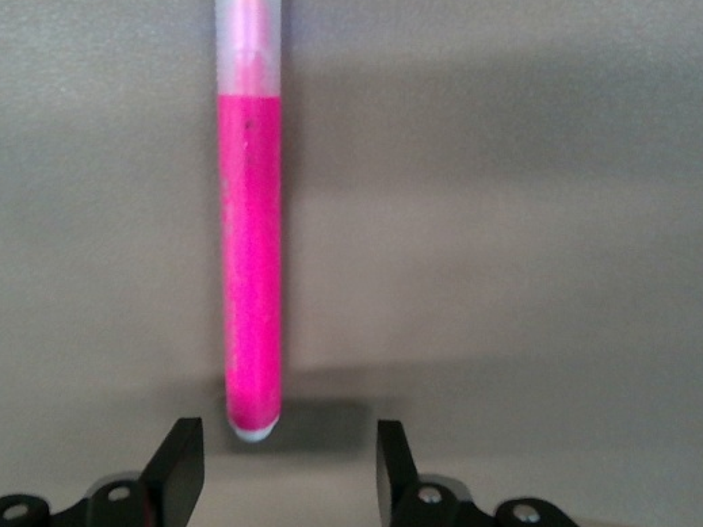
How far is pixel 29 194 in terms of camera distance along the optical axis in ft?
0.463

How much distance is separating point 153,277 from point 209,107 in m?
0.051

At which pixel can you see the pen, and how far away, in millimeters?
(252, 243), 133 millimeters

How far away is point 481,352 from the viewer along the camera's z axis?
15.8cm

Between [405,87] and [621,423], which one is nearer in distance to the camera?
[405,87]

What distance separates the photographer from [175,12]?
12.7 centimetres

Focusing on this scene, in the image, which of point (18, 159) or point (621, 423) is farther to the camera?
point (621, 423)

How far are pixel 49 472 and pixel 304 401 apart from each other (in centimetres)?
9.2

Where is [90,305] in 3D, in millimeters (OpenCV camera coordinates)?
(-78, 12, 152)

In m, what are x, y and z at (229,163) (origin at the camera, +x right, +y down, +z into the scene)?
(-0.030, -0.025, 0.128)

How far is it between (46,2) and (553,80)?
128 mm

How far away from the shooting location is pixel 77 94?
13.2cm

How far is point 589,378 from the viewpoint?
0.161 metres

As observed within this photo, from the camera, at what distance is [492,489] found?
0.174 metres

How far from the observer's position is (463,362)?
159mm

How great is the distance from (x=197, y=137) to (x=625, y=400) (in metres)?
0.148

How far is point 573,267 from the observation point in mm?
149
